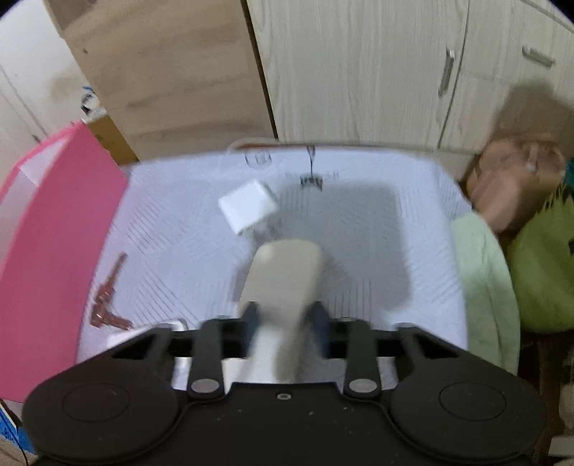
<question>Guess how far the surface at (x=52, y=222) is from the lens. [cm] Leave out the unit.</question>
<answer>18.1</answer>
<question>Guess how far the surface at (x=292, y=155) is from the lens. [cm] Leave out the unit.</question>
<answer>25.8</answer>
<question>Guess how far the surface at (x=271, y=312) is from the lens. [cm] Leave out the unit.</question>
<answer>13.5</answer>
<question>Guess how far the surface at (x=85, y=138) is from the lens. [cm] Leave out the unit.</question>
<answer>21.3</answer>
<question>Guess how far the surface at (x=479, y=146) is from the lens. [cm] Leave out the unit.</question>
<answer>48.7</answer>
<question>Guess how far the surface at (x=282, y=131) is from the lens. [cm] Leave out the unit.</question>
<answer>56.5</answer>
